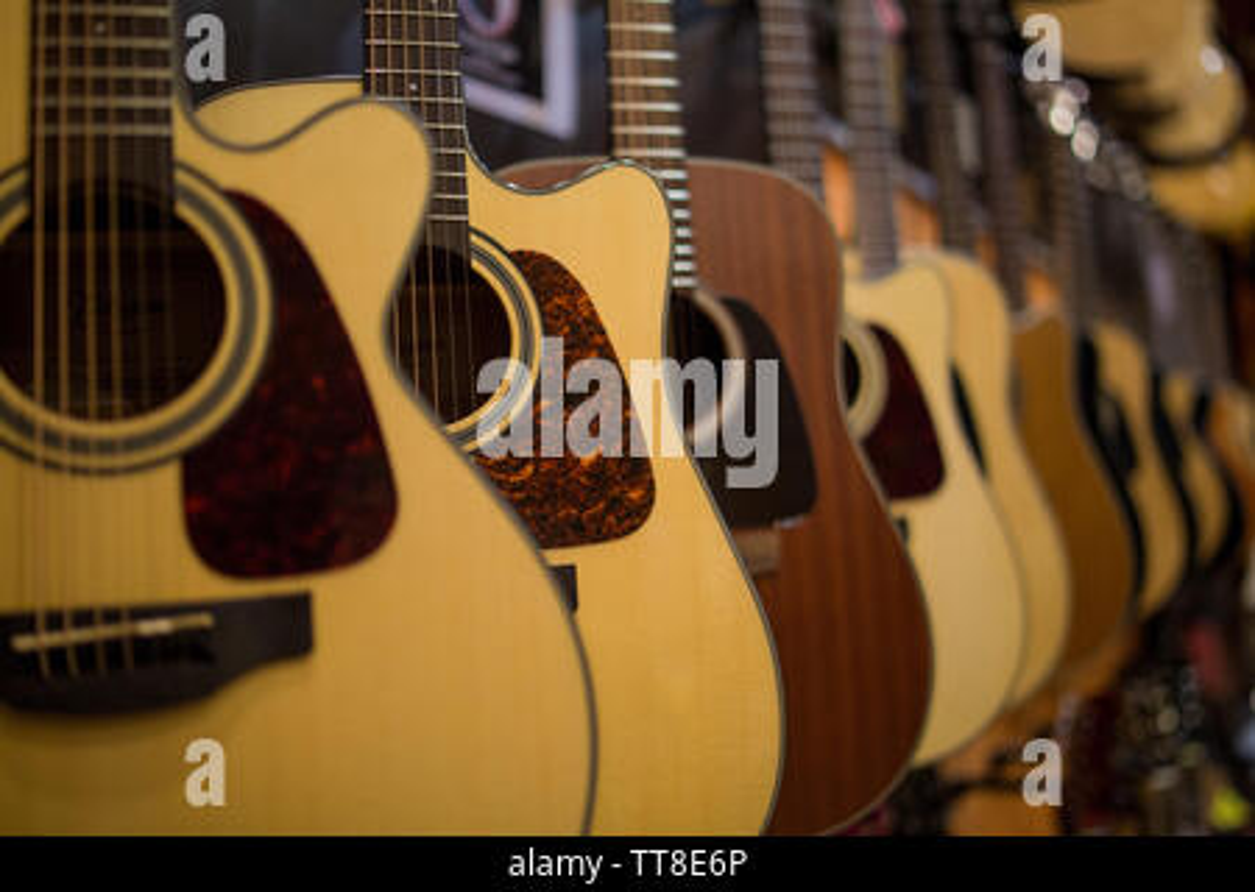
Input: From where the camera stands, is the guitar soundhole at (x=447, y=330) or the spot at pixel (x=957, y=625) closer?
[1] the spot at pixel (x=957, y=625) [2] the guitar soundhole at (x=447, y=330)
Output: 2
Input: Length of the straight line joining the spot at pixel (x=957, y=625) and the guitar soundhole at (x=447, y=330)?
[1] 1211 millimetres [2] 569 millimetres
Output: 2
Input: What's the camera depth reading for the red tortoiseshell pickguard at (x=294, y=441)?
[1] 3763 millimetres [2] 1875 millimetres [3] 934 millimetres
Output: 3
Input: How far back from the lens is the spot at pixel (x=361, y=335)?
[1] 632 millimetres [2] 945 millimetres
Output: 2
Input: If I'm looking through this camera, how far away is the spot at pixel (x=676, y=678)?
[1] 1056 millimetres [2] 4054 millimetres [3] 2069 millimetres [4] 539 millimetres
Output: 1
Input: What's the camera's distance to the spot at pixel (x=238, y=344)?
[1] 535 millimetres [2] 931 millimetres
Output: 2
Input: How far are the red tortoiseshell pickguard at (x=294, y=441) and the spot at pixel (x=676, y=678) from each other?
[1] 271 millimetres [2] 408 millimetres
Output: 1
